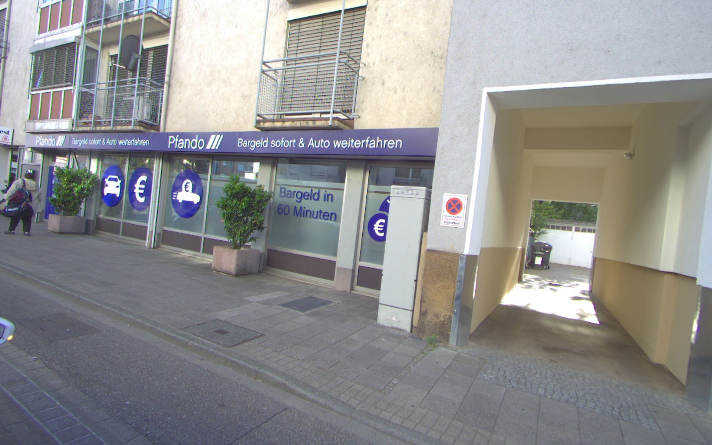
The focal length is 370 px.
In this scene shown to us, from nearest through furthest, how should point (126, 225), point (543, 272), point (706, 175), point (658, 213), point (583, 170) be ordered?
point (706, 175) < point (658, 213) < point (126, 225) < point (583, 170) < point (543, 272)

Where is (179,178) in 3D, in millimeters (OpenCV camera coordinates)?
(-4593, -1337, 9453)

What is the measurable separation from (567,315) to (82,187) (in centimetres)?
1312

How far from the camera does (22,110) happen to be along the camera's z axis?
13697 millimetres

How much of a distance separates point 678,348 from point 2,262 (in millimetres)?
10565

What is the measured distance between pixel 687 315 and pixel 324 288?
5.37 meters

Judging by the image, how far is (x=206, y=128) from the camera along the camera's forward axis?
8883mm

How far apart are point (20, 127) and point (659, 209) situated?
19313 mm

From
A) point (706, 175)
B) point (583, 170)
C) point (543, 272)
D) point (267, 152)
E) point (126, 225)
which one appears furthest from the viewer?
point (543, 272)

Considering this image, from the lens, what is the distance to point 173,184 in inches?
375

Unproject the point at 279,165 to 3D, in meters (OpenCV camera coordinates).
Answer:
(-1.72, -1.41, 8.05)

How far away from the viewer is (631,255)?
6870 mm

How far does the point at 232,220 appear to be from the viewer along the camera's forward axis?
23.8 feet

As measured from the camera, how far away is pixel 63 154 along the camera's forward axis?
1312 centimetres

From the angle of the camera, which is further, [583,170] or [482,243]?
[583,170]

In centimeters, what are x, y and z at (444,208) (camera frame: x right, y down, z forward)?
(111, -29, 467)

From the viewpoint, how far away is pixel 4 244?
321 inches

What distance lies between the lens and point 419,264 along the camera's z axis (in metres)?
4.90

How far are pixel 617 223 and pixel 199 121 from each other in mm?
10409

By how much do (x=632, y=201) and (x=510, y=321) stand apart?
3.65 m

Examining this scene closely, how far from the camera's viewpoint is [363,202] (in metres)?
6.93

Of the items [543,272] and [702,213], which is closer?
[702,213]

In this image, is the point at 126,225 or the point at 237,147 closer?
the point at 237,147
